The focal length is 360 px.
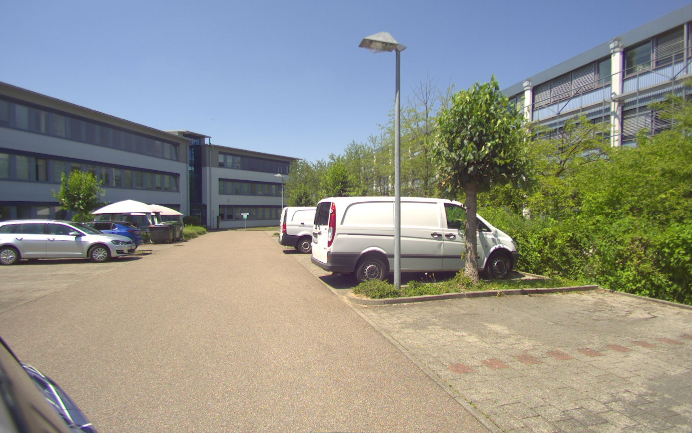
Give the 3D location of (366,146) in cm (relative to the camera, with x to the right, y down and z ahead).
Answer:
(253, -656, 3547)

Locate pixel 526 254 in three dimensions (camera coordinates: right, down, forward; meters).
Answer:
(4.64, 0.96, 9.00)

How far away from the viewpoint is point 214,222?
143 ft

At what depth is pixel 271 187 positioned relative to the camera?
51.6 m

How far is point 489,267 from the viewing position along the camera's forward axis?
817cm

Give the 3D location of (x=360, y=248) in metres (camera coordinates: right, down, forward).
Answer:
(0.41, 0.66, 7.38)

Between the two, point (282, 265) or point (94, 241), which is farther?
point (94, 241)

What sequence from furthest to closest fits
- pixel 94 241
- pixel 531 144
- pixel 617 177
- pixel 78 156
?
pixel 78 156 → pixel 94 241 → pixel 617 177 → pixel 531 144

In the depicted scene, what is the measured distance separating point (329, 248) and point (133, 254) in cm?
1125

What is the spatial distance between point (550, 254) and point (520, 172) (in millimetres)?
3291

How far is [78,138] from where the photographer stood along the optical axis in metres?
27.5

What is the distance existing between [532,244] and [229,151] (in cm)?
4174

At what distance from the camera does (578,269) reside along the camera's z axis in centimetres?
800

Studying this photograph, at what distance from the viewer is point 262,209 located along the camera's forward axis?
50.0 metres

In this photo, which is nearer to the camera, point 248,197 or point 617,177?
point 617,177

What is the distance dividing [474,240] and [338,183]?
34.3ft

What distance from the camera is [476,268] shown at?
6.82 meters

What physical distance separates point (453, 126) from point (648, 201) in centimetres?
428

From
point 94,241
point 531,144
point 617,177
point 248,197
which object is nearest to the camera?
point 531,144

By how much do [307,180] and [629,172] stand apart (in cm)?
3637

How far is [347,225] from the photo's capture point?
7.31 metres

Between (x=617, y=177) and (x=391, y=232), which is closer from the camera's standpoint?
(x=391, y=232)

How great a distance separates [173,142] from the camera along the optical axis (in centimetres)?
3776
